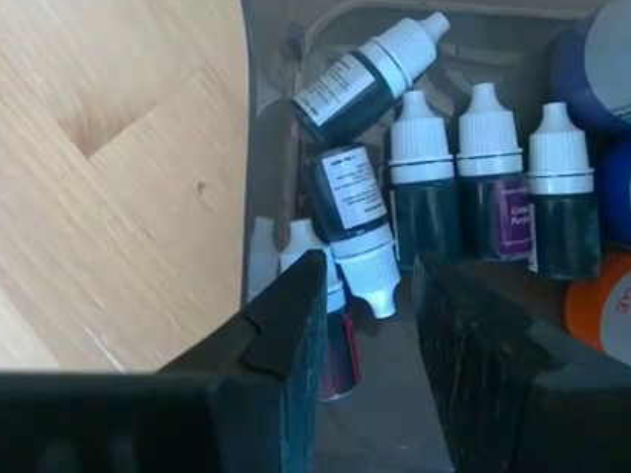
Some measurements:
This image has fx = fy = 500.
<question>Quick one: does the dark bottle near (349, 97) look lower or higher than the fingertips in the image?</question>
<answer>higher</answer>
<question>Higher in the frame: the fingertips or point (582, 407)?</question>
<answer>the fingertips</answer>
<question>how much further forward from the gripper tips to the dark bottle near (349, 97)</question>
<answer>3.4cm</answer>
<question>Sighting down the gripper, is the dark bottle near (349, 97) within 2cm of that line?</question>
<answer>no</answer>
